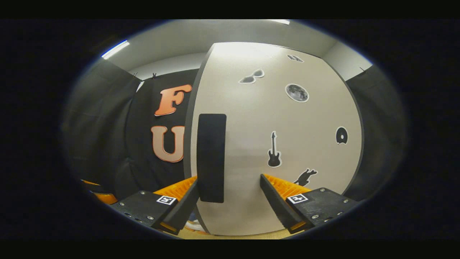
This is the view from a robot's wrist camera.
depth from camera for the dark vertical handle
Roughly 11.8 cm.
How wide does the hand have to open to take the dark vertical handle?
I'd say 3.0 cm.
How far is the cabinet door from where the picture was taken?
Around 15.7 cm.
